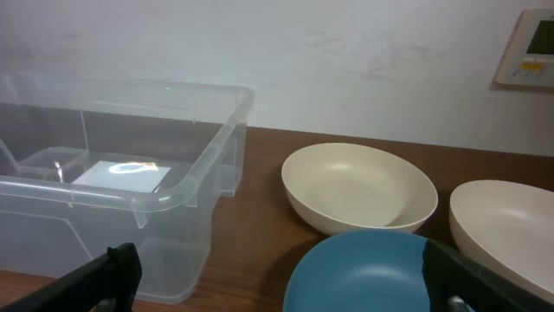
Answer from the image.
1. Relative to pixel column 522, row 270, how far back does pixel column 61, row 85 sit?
0.129 m
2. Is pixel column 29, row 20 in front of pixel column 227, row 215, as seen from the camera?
no
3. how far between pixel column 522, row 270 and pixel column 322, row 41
0.460 m
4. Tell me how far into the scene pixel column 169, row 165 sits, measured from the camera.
0.465 m
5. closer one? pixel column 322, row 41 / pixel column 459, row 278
pixel column 459, row 278
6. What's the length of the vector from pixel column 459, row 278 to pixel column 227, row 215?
0.316 m
